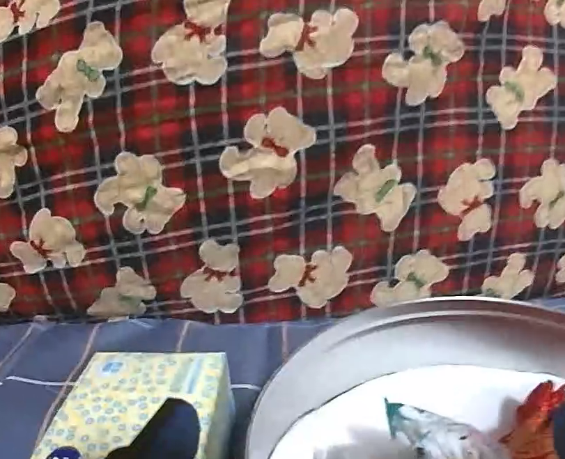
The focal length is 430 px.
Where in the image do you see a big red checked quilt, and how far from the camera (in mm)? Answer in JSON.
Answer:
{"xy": [283, 48], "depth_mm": 310}

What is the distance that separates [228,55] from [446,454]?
29.9 cm

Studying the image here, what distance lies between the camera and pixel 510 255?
39.1 cm

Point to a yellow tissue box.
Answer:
[143,410]

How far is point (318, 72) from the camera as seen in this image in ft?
1.049

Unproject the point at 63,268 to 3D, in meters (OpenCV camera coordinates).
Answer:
(-0.205, 0.029, 0.356)

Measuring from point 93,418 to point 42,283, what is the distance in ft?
0.727

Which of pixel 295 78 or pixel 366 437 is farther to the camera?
pixel 295 78

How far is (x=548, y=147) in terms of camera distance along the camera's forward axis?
0.354 metres

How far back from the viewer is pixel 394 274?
395mm

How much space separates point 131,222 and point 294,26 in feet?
0.669

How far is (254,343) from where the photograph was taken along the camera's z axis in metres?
0.352

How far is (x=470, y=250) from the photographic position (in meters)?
0.388

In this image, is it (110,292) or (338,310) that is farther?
(338,310)

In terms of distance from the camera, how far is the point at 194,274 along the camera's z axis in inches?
14.75

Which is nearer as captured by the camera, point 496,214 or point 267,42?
point 267,42

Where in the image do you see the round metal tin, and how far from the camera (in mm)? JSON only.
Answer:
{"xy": [276, 396], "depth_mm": 204}

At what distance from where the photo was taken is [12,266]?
34.9cm

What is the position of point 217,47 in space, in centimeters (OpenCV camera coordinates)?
(-5.5, -13.9, 30.5)

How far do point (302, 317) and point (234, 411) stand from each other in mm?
158
